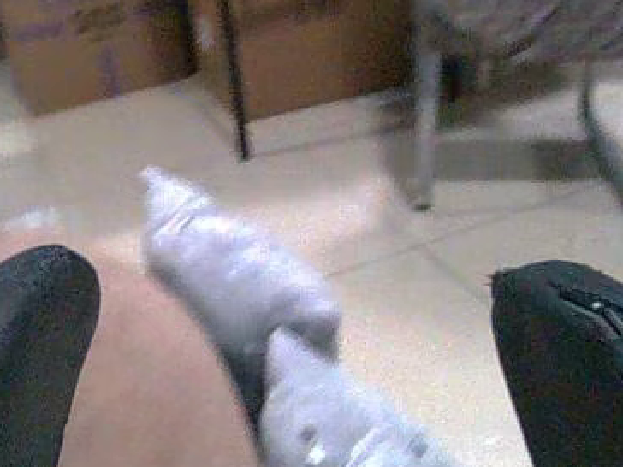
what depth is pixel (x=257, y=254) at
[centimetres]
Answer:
I'd say 59.4cm.
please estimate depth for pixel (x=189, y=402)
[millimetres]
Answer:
It's roughly 446mm from the lens.
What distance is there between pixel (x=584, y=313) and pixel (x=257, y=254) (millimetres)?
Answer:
~519mm
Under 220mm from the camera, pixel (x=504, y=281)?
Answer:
yes
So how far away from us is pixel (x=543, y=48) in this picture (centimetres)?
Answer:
The camera is 110.7cm from pixel (x=543, y=48).
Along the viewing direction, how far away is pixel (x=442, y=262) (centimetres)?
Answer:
I'd estimate 118.1cm.
